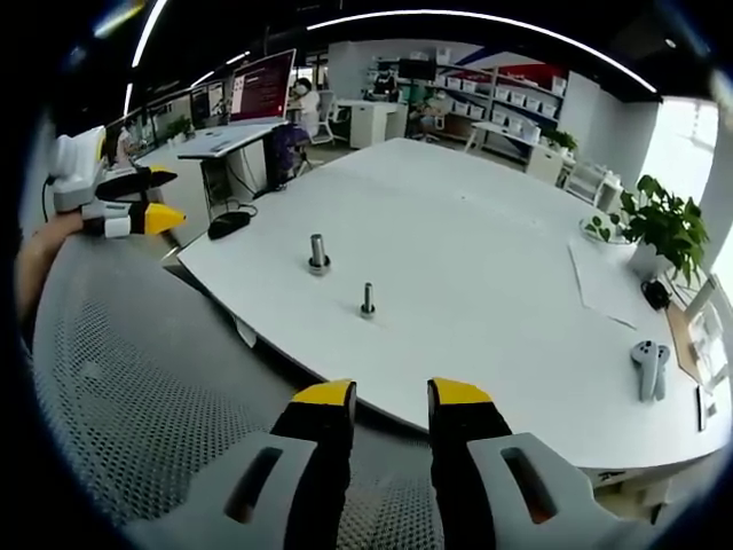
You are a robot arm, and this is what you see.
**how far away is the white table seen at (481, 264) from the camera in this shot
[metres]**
0.430 metres

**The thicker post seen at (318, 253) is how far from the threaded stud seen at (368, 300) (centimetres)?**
11.3 centimetres

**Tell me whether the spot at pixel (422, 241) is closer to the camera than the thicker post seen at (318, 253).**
no

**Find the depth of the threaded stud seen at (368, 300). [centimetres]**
32.8 centimetres

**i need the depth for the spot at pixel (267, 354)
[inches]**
11.7 inches

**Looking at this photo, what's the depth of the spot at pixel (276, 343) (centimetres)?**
29.3 centimetres

